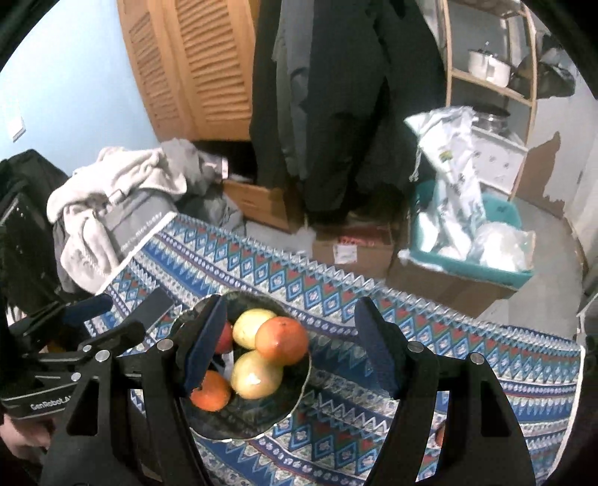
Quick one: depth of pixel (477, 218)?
426 millimeters

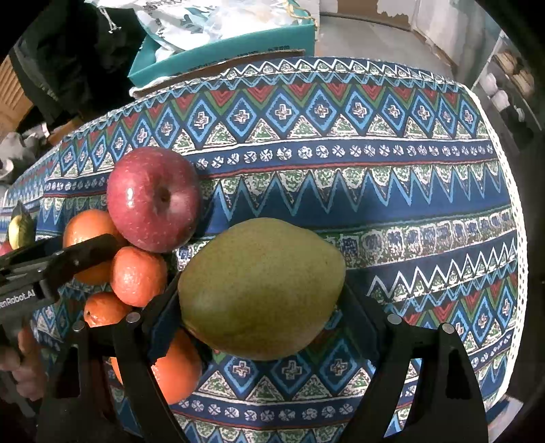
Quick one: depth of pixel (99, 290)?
153 millimeters

